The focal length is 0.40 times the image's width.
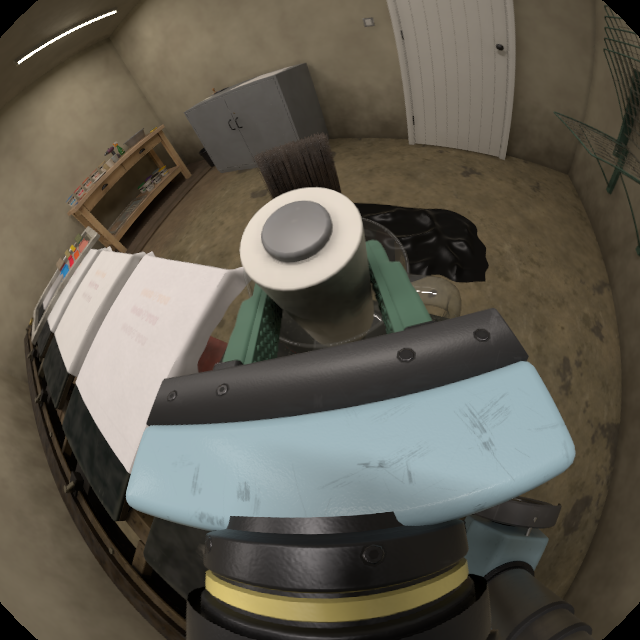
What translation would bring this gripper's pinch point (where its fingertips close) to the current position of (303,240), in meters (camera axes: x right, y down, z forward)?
(-0.007, 0.002, -0.059)

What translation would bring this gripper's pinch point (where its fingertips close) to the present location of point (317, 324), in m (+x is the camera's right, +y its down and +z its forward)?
(-0.002, 0.033, -0.021)

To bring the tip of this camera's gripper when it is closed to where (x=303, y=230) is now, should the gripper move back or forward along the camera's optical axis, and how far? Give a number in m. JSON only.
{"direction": "back", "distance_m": 0.057}

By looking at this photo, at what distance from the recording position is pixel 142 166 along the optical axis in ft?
8.404

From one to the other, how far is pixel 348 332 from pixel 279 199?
8.4 centimetres

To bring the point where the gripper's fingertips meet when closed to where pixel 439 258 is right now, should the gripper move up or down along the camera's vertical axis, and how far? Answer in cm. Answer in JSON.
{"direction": "up", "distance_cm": 29.4}

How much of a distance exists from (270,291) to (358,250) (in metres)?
0.036

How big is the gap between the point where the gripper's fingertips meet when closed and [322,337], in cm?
4.2

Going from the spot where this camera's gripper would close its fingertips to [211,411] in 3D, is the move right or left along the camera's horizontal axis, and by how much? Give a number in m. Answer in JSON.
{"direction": "left", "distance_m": 0.030}

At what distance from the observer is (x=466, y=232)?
125.0 cm

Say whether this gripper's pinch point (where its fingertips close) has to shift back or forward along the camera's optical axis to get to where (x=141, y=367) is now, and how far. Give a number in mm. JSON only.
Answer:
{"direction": "forward", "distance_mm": 233}

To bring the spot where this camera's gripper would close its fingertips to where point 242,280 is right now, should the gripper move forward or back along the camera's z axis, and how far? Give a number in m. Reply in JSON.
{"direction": "forward", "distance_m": 0.304}

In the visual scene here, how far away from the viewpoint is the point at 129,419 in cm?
33.8

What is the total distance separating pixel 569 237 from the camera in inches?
41.51

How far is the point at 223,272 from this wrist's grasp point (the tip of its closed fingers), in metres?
0.331

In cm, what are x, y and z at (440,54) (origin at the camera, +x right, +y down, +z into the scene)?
(88.6, -195.2, 100.1)

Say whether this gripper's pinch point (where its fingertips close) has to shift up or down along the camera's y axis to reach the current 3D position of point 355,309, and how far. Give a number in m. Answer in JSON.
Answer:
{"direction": "down", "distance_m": 0.025}

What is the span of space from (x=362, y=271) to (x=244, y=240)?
52mm

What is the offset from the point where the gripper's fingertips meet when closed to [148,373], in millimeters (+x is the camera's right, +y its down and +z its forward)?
(-299, 123, 222)

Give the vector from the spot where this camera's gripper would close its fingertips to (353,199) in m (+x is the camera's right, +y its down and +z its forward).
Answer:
(0.230, -0.800, 1.481)
